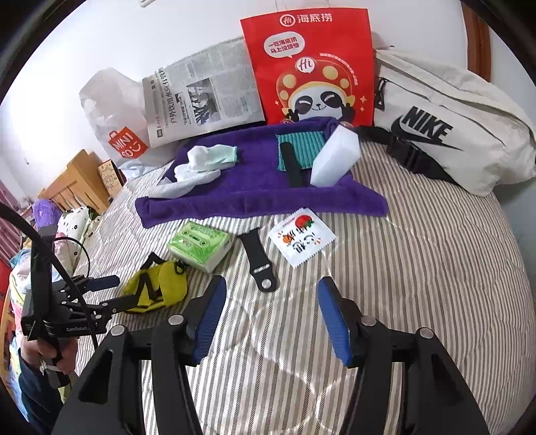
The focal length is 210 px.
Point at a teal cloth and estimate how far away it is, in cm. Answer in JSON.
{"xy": [308, 144], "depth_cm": 34.2}
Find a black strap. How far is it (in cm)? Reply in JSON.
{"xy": [404, 151], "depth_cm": 27.9}
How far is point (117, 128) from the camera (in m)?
0.324
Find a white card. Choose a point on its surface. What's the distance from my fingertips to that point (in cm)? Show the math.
Where the fingertips would meet: at (274, 283), depth ≈ 12.9 cm
White card: at (302, 234), depth ≈ 25.0 cm
Forward = object depth - fingertip depth = 25.0 - 12.9 = 12.1 cm
Right of the fingertips ≈ 3.6 cm
Down from the fingertips ≈ -2.7 cm
Straight-line distance = sqrt(forward^2 + right^2 + down^2) = sqrt(12.1^2 + 3.6^2 + (-2.7)^2) = 12.9 cm
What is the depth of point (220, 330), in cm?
19.8
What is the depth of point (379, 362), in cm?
5.0
